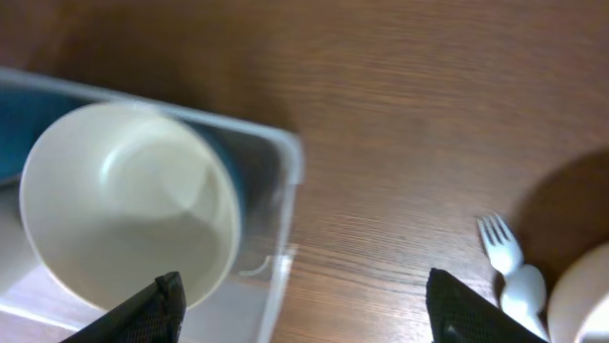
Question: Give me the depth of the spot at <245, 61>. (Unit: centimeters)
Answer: I'd say 28.3 centimeters.

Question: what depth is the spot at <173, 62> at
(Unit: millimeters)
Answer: Around 291 millimeters.

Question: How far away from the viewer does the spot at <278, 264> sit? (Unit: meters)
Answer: 0.322 meters from the camera.

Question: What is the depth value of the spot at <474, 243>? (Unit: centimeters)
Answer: The depth is 29.3 centimeters.

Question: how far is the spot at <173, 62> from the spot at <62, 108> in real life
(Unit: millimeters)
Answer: My estimate is 119 millimeters.

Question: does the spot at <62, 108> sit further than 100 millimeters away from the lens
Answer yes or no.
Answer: yes

